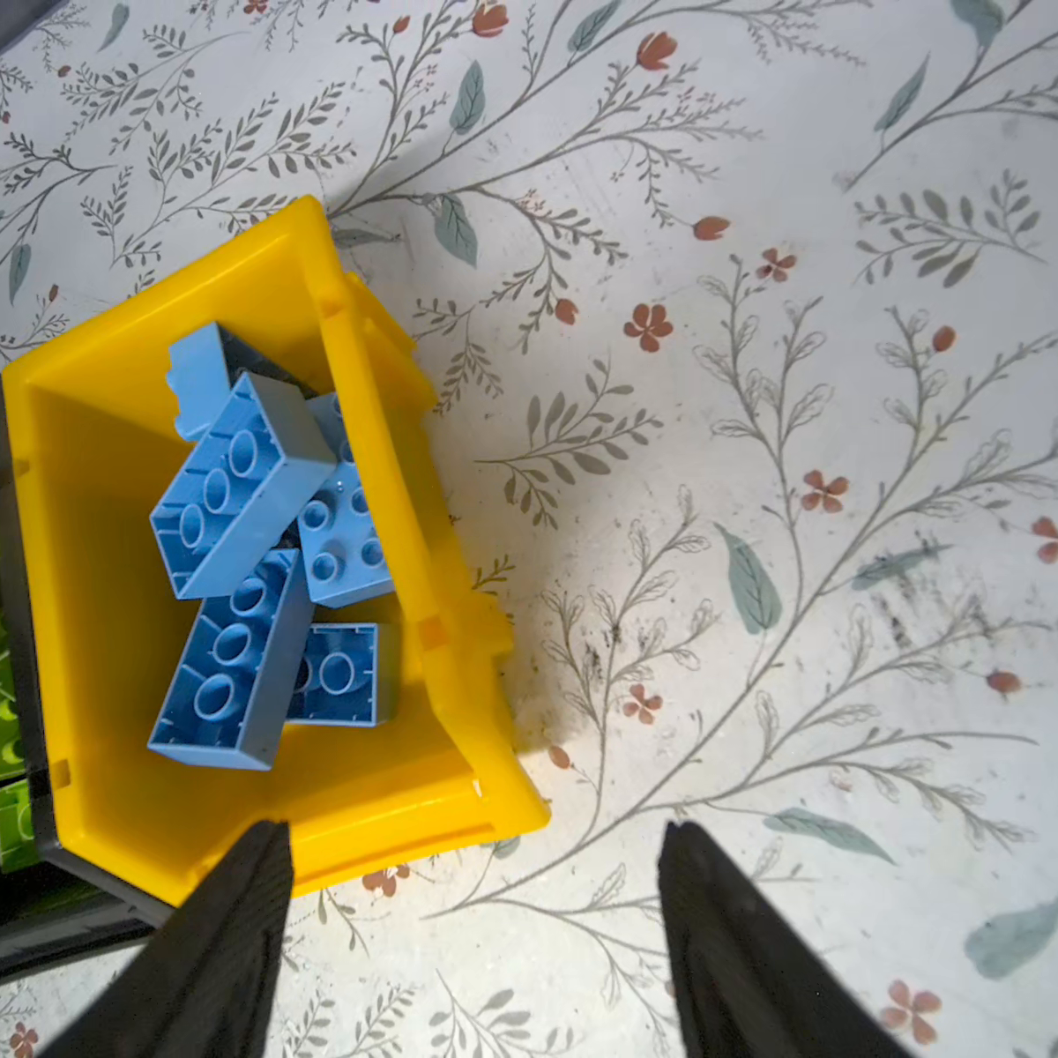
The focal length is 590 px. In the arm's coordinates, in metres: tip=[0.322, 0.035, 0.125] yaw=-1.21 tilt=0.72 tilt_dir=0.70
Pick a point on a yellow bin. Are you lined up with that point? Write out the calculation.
Yellow bin: pixel (389, 468)
Where the gripper would land if lowered vertically: (578, 749)
Gap right in the picture ~ -0.036 m
Gap up in the picture ~ 0.074 m
Picture right, in the arm's axes = (cos(yaw), sin(yaw)) = (cos(-1.21), sin(-1.21)) = (0.353, -0.936)
Picture up, in the arm's axes = (-sin(yaw), cos(yaw)) = (0.936, 0.353)
Move = gap right * picture right + gap up * picture up = -0.036 * (0.353, -0.936) + 0.074 * (0.936, 0.353) = (0.057, 0.060) m
New position = tip + move = (0.322, 0.035) + (0.057, 0.060) = (0.379, 0.095) m
Length of the move = sqrt(0.057**2 + 0.060**2) = 0.083 m
Lined up (within 0.02 m)? 0.083 >= 0.02, so no
